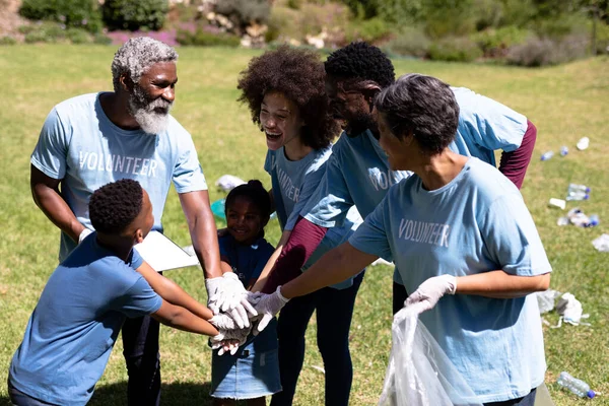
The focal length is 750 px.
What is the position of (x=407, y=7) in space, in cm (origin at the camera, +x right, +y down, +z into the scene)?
(388, -736, 2812)

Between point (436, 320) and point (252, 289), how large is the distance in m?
1.25

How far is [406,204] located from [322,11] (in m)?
25.9

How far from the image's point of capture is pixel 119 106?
351 cm

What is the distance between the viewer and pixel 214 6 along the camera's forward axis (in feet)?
84.8

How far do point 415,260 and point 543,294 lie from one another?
11.5 ft

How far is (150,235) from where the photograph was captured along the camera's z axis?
3.67 metres

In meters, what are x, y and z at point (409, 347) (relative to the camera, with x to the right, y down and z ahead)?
(0.36, 0.50, 2.57)

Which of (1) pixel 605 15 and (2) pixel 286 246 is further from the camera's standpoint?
(1) pixel 605 15

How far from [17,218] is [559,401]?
5726 mm

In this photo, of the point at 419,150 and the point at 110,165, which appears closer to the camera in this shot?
the point at 419,150

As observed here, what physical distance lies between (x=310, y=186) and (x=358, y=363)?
185 cm

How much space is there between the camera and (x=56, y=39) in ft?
73.8

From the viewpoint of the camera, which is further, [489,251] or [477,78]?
[477,78]

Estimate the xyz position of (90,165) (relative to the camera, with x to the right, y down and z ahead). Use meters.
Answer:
(-1.00, -0.17, 3.48)

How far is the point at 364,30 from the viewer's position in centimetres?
2625

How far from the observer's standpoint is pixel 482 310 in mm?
2555

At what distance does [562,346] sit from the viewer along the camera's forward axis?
5.23 m

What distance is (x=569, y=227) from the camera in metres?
8.03

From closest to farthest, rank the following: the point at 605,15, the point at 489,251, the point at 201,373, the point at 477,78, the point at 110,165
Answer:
the point at 489,251 → the point at 110,165 → the point at 201,373 → the point at 477,78 → the point at 605,15

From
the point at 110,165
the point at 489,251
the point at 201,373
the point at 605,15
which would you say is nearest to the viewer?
the point at 489,251

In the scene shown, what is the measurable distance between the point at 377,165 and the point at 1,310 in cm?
360

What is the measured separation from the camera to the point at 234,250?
3930 millimetres
